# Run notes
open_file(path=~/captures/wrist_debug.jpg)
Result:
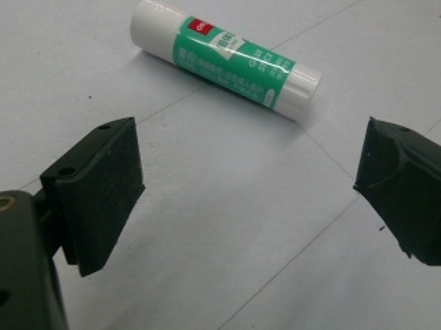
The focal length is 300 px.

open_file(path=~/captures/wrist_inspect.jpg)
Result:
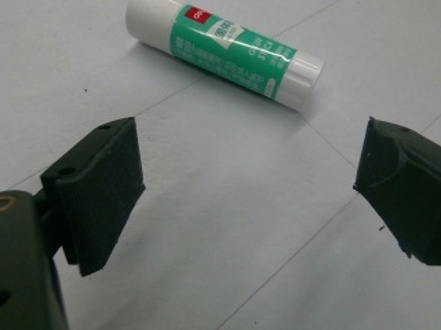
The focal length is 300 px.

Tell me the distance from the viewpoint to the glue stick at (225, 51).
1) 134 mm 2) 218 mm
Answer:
1
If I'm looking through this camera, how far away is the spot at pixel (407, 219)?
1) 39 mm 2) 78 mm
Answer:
2
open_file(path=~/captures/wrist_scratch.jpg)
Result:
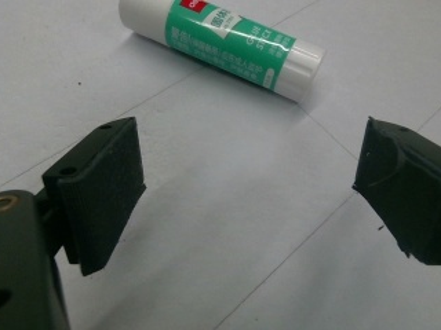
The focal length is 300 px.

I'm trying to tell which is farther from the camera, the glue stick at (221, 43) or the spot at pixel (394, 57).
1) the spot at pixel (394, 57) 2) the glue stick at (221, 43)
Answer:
1
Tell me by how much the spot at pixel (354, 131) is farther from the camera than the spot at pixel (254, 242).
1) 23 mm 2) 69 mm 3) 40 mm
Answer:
1
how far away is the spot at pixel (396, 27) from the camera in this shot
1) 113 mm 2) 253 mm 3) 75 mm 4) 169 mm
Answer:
4
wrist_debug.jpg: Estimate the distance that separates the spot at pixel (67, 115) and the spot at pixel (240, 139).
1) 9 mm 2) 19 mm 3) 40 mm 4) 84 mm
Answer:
4
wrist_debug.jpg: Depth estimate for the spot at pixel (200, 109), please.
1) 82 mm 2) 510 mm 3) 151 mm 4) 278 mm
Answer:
3
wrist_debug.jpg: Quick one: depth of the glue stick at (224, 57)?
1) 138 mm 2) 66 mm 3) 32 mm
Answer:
1
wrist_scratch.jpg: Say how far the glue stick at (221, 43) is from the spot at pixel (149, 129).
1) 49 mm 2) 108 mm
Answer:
1
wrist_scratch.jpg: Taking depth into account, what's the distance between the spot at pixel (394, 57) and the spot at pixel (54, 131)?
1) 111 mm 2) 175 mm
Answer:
2
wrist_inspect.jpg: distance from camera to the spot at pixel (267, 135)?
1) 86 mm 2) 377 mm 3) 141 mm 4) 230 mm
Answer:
3
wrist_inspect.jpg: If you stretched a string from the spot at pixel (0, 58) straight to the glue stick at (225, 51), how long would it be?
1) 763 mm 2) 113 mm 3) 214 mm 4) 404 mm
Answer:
2
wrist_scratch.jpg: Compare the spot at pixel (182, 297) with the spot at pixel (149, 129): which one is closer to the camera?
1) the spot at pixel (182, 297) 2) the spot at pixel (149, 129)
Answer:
1
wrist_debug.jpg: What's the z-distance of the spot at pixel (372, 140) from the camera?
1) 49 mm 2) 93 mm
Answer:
2
